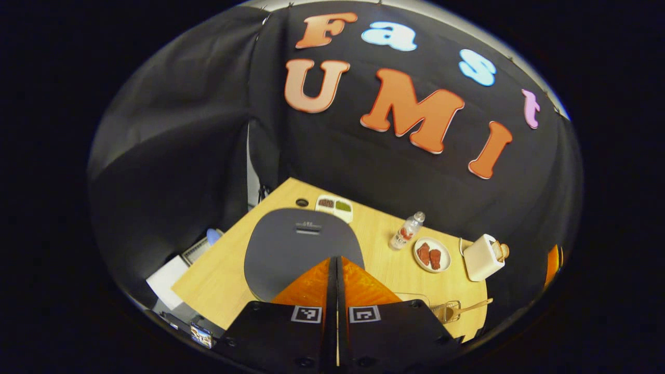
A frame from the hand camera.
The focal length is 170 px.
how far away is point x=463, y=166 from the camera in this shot That's 19.8in.
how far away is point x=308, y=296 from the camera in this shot That's 3.2in.
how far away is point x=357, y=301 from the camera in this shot That's 3.0in.
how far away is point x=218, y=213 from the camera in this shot That's 37.0in.
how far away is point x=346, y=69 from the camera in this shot That's 20.1in.
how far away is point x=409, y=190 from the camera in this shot That's 26.5in.
